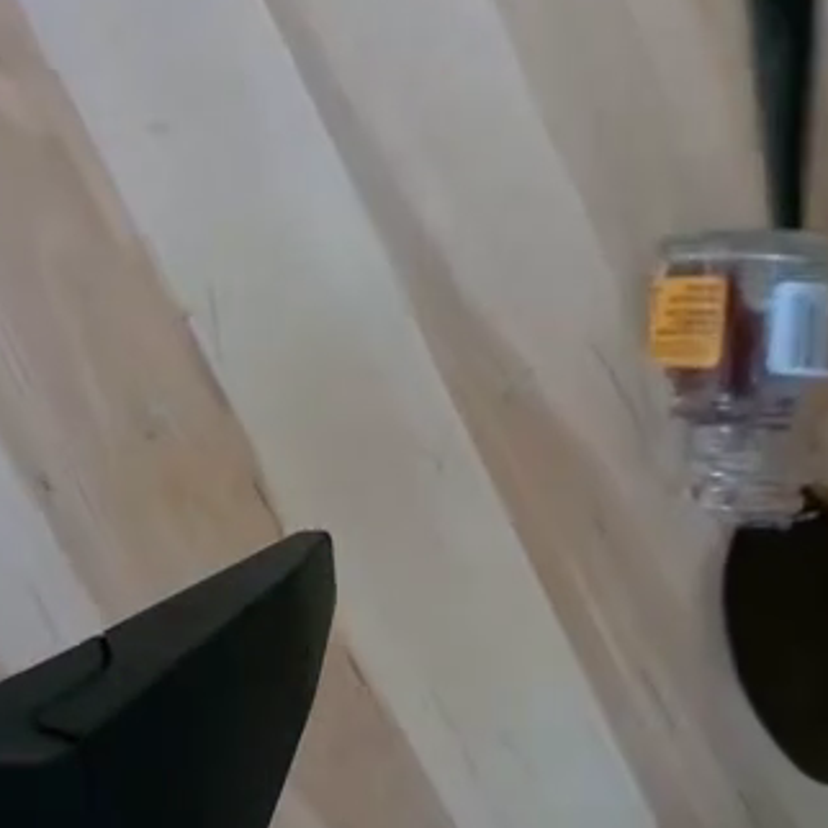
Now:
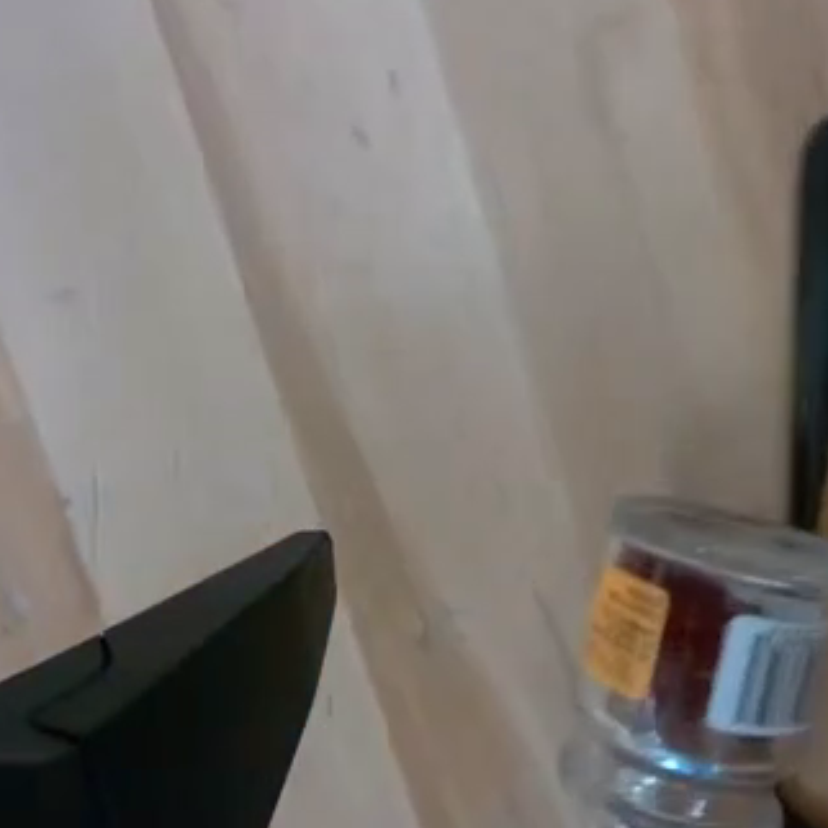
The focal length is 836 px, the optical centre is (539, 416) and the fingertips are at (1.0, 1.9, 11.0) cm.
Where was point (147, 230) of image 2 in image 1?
[223, 63]
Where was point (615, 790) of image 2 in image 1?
[698, 448]
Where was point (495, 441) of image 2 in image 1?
[542, 216]
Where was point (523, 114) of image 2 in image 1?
out of view
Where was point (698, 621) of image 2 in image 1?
[749, 295]
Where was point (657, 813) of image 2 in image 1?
[736, 453]
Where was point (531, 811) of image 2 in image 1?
[614, 525]
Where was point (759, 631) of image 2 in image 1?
[798, 292]
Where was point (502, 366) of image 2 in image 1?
[538, 152]
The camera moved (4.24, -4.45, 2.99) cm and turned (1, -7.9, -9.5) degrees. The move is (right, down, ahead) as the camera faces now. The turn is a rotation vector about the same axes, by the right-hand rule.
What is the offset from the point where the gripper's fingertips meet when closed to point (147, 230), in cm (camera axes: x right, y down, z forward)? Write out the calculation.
Same point in image 1: (223, 63)
Lens distortion: small
Corrected for the turn = (223, 63) rotated by (-1, 7.9, 9.5) degrees = (408, 57)
Shift in x = 408 - 147 = 261 px
Pixels from centre = 408 - 539 = -131 px
Depth = (focal length * move right - pixels from centre * move ahead) / shift = (836 * 4.24 - (-131) * 2.99) / 261 = (3544.64 - (-391.69)) / 261 = 3936.33 / 261 = 15.1 cm
Right of the camera = (x - centre x) * depth / focal length = (147 - 539) * 15.1 / 836 = -7.1 cm
Down from the camera = (y - centre y) * depth / focal length = (230 - 416) * 15.1 / 836 = -3.4 cm
Offset = (right, down, depth) - fingertips = (-7.1, -3.4, 15.1) - (1.0, 1.9, 11.0) = (-8.1, -5.3, 4.1) cm
Between the fingers? no
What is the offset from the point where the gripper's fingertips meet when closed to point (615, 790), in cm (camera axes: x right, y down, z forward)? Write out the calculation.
Same point in image 1: (698, 448)
Lens distortion: small
Corrected for the turn = (698, 448) rotated by (-1, 7.9, 9.5) degrees = (812, 501)
Shift in y = 501 - 790 = -289 px
Pixels from centre = 501 - 416 = 85 px
Depth = (focal length * move down - pixels from centre * move ahead) / shift = (836 * (-4.45) - 85 * 2.99) / (-289) = (-3720.2 - 254.15) / (-289) = -3974.35 / (-289) = 13.8 cm
Right of the camera = (x - centre x) * depth / focal length = (615 - 539) * 13.8 / 836 = 1.3 cm
Down from the camera = (y - centre y) * depth / focal length = (790 - 416) * 13.8 / 836 = 6.2 cm
Offset = (right, down, depth) - fingertips = (1.3, 6.2, 13.8) - (1.0, 1.9, 11.0) = (0.3, 4.3, 2.8) cm
Between the fingers? no
